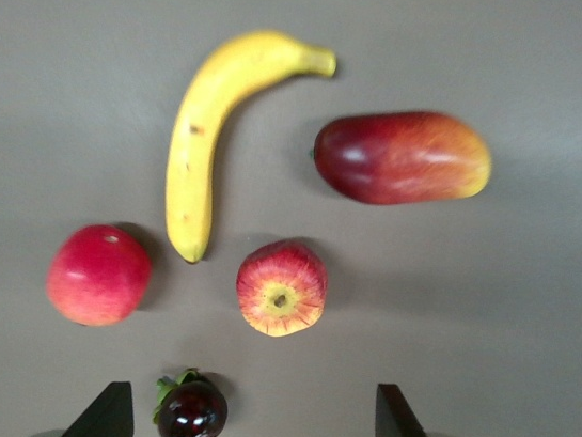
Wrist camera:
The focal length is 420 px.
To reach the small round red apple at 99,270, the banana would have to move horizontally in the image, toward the left.
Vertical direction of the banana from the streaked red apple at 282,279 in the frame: up
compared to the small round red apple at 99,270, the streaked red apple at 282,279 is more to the right in this shot.
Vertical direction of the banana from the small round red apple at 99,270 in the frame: up
